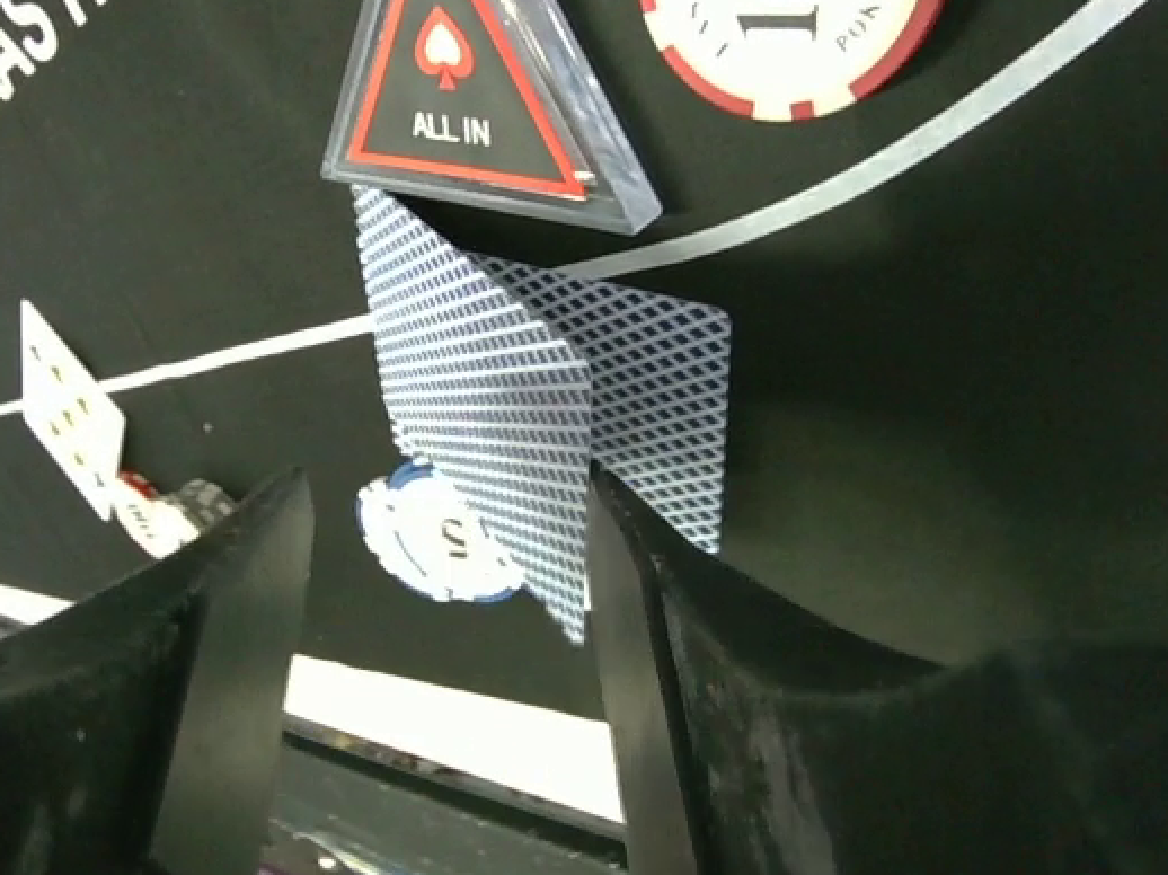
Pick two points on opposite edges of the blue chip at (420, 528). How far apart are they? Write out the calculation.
Actual size: about 4.2 cm
Endpoints: (380, 478), (479, 601)
Size in pixels = sqrt((479 - 380)^2 + (601 - 478)^2) = 158 px
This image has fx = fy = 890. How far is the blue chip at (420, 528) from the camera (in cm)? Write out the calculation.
Distance = focal length * actual size / size in pixels = 890 * 4.2 / 158 = 23.7 cm
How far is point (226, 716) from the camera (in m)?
0.10
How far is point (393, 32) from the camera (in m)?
0.15
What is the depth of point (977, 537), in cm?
14.3
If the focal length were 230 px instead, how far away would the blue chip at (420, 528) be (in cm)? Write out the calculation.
Distance = focal length * actual size / size in pixels = 230 * 4.2 / 158 = 6.1 cm
